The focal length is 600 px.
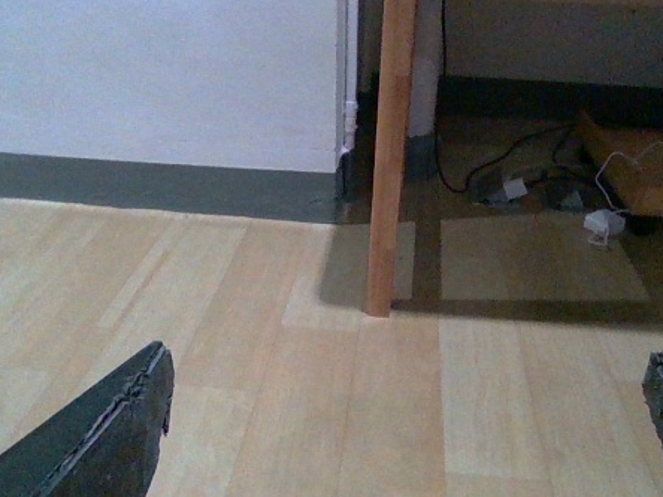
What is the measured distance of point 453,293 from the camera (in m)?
0.990

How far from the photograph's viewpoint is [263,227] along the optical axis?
1110 millimetres

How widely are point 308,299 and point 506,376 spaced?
1.092 ft

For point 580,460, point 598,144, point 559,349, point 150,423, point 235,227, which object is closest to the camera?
point 150,423

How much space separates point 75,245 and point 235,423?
494 mm

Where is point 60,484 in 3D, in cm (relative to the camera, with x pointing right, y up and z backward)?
(-3.2, -2.8, -7.0)

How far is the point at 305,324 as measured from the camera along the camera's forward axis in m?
0.922

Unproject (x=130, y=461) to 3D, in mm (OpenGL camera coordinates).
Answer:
(-29, -31, -87)

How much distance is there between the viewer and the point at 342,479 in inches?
26.88

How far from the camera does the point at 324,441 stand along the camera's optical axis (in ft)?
2.404

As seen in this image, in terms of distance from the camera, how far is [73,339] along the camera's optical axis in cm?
89.5

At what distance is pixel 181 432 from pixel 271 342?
0.639ft

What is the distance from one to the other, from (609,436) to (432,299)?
343 millimetres

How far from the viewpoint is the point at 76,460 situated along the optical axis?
2.90 inches

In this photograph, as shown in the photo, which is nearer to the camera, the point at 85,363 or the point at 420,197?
the point at 85,363

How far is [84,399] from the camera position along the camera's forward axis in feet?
0.275

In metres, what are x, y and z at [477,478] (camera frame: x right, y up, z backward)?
(0.168, -0.265, -0.680)

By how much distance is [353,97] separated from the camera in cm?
93.1

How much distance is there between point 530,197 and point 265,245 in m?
0.603

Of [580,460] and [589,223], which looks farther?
[589,223]

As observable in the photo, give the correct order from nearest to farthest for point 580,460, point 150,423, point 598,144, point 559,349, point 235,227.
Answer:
point 150,423
point 580,460
point 559,349
point 235,227
point 598,144

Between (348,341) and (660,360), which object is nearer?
(660,360)

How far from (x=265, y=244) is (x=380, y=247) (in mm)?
328
